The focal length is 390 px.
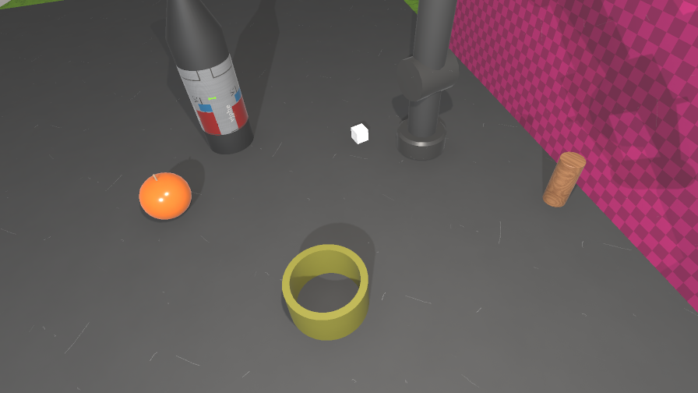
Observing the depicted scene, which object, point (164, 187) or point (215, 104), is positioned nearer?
point (164, 187)

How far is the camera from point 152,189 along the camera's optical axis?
51.2 centimetres

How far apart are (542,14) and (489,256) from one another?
67.9 cm

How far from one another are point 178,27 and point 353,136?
0.959 feet

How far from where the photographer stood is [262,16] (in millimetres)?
1019

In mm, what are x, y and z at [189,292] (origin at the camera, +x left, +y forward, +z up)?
(192, 470, -115)

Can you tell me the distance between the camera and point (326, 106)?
28.42 inches

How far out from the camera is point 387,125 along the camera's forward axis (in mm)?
671

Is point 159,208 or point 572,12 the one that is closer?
point 159,208

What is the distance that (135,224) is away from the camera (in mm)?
550

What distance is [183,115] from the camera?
0.728 meters

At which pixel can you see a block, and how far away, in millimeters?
(359, 133), 629 millimeters

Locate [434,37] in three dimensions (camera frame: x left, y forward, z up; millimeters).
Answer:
(-103, 473, 193)

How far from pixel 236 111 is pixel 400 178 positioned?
272 mm

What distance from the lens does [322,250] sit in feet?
1.452

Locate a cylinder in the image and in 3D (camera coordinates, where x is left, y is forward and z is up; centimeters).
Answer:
(563, 178), at (-27.0, 49.2, 2.2)

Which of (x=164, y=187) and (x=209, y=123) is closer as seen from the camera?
(x=164, y=187)

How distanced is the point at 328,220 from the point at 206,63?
0.269 meters

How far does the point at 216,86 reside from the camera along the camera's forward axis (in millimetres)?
558
